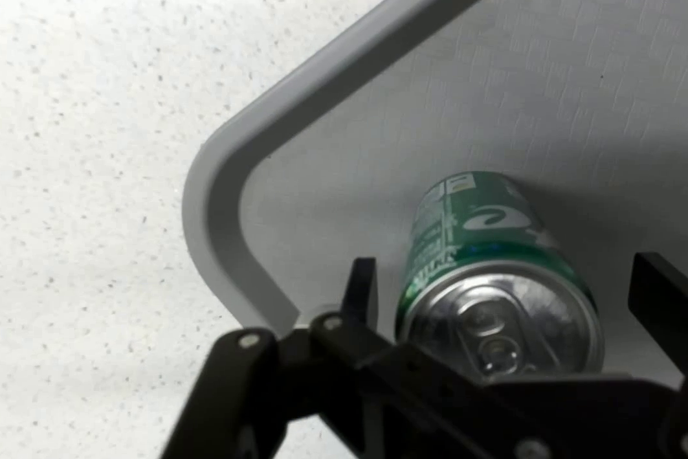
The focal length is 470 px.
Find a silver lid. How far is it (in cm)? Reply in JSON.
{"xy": [504, 320], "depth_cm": 12.2}
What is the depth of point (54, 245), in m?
0.238
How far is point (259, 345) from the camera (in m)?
0.104
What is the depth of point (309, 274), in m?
0.234
